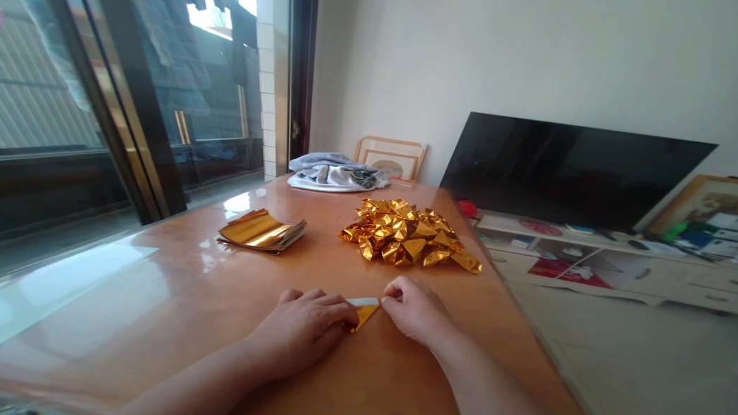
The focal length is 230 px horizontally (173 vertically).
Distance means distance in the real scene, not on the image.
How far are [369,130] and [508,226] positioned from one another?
1340 millimetres

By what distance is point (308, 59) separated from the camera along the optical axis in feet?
3.924

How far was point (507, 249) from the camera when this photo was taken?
4.969 ft

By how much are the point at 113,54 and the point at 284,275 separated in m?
0.774

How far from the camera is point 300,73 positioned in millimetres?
1213

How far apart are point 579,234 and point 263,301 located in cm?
184.8

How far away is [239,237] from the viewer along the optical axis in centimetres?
48.5

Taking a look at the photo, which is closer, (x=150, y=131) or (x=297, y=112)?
(x=150, y=131)

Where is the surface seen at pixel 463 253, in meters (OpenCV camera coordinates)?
(0.210, 0.135, 0.505)

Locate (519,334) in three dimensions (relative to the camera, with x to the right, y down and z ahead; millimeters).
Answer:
(234, 262, 357)

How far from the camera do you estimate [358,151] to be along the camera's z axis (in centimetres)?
166.1

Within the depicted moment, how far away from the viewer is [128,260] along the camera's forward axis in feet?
1.347

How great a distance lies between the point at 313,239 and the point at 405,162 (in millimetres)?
1253

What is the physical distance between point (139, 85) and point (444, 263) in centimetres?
94.6

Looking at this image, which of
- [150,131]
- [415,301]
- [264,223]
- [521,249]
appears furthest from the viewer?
[521,249]

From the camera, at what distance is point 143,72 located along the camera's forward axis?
22.16 inches

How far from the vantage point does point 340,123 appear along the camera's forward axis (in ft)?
5.529

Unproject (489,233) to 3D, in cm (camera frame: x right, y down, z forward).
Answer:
(84.4, 23.8, 158.3)

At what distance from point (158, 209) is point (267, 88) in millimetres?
1074

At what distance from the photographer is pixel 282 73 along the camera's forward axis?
118.5 centimetres

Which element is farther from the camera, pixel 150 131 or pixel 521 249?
pixel 521 249

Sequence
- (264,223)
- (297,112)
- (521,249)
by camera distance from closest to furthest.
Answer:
(264,223) → (297,112) → (521,249)
